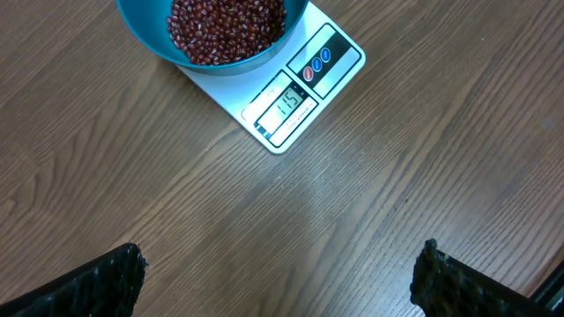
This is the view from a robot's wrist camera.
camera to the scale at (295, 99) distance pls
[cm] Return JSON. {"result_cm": 31.2}
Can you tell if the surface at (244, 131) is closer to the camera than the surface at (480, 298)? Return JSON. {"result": false}
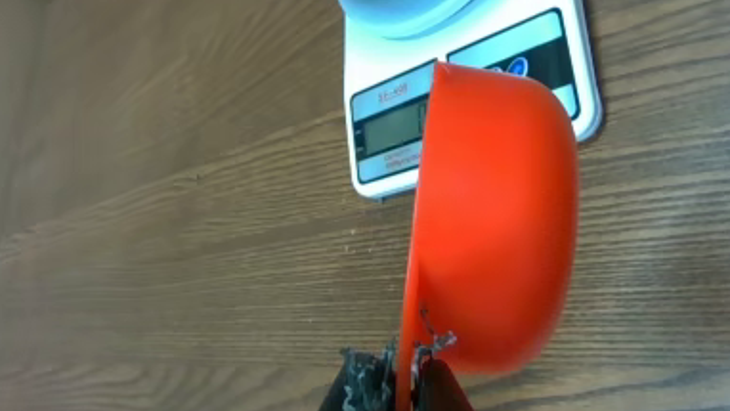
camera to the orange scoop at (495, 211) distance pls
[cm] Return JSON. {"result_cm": 9.6}
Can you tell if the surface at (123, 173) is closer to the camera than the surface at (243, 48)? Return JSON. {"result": false}
